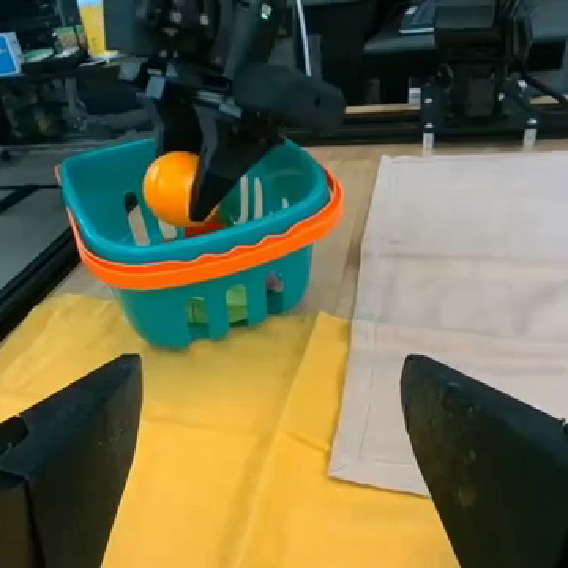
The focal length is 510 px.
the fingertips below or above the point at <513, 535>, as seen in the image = Above
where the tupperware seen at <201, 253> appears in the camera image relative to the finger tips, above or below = Above
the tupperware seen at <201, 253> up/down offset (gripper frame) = Down 2.2 cm
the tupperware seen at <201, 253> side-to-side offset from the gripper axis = Left 2.6 cm
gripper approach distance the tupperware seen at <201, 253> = 17.4 cm
